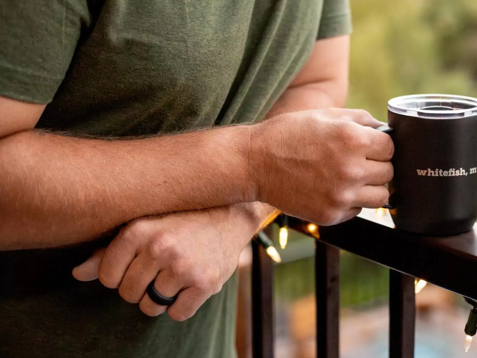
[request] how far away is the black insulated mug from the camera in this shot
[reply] 87 cm.
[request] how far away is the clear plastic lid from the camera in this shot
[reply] 91 cm.
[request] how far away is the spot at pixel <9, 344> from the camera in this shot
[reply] 97 cm.
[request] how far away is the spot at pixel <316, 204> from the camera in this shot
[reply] 92 cm.
